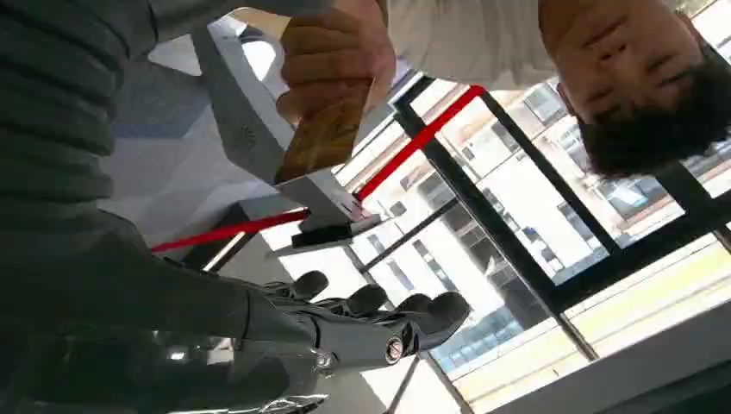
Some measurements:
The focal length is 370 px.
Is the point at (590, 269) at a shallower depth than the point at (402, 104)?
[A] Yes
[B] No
[A]
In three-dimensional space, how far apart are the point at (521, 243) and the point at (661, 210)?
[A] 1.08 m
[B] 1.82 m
[A]
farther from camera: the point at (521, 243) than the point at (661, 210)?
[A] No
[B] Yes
[B]
